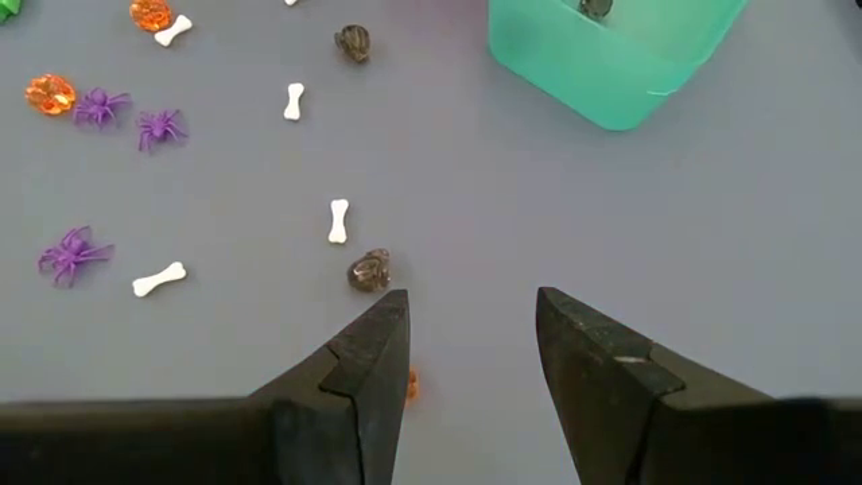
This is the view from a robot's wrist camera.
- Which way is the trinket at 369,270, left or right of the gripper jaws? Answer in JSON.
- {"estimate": "left"}
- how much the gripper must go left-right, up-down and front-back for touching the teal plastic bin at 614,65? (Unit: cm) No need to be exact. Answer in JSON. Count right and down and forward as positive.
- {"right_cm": 9, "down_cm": -6, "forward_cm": 15}
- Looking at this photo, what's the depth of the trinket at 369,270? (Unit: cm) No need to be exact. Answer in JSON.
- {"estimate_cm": 22}
